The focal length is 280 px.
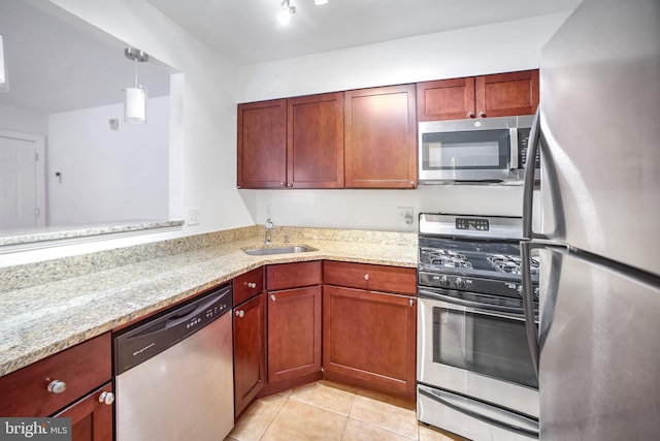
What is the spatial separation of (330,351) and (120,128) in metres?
3.61

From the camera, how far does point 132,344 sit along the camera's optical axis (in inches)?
37.2

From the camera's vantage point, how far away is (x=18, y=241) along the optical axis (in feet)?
3.78

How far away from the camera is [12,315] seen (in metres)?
0.89

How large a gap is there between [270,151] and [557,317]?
2.07m

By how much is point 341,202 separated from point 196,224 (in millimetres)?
1151

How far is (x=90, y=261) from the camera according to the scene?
54.4 inches

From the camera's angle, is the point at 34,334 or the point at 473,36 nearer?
the point at 34,334

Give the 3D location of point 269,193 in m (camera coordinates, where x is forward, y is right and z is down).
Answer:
(2.63, -0.57, -0.25)

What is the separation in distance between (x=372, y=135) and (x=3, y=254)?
1982mm

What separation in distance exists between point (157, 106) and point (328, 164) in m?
2.37

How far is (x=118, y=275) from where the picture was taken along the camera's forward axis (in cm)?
136

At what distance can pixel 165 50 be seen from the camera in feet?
5.73

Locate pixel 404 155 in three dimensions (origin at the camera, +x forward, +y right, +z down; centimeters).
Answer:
(189, 51, -44)

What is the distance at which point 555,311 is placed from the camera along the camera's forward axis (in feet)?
2.25

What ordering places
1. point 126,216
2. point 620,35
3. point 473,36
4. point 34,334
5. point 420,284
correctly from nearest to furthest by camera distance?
point 620,35 → point 34,334 → point 420,284 → point 473,36 → point 126,216

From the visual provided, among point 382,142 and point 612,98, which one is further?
point 382,142

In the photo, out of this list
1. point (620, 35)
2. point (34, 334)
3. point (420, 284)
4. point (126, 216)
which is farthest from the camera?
point (126, 216)

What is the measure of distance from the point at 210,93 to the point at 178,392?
1977 mm

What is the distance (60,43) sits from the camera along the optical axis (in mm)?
2014

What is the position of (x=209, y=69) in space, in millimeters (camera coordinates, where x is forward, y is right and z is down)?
(2125, -921, -1155)

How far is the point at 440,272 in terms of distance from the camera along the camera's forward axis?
1515 mm
